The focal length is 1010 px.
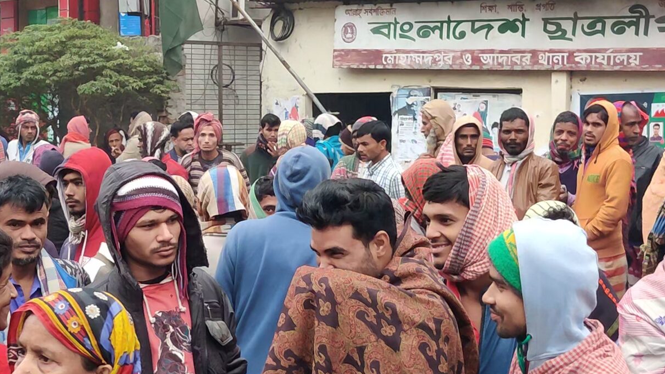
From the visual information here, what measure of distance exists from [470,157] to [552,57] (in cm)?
648

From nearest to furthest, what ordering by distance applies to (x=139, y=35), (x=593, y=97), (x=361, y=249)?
(x=361, y=249), (x=593, y=97), (x=139, y=35)

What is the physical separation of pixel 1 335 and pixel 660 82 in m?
11.0

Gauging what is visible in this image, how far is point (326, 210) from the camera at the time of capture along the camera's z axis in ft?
9.17

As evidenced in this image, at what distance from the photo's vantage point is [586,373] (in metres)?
2.40

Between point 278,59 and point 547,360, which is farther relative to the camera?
point 278,59

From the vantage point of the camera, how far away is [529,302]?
7.95ft

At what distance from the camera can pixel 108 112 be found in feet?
50.6

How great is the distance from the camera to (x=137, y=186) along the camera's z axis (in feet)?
10.1

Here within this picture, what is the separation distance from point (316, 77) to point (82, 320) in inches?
577

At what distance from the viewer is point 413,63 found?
15.1 m

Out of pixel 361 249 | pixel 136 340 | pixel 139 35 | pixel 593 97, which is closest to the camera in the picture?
pixel 136 340

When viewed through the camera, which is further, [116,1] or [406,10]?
[116,1]

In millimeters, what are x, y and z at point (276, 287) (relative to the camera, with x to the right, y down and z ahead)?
(-227, 404, 4052)

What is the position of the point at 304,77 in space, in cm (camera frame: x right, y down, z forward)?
(-48, -182, 1682)

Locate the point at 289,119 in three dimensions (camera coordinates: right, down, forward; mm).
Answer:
(-708, -1104, 16506)

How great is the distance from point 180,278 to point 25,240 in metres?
0.97

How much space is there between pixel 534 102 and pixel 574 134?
6.11 m

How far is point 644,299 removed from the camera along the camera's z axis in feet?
11.1

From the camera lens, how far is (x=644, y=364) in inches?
129

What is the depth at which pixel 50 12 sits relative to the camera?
19.1m

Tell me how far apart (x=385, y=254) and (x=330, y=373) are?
15.4 inches

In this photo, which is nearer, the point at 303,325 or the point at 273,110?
the point at 303,325
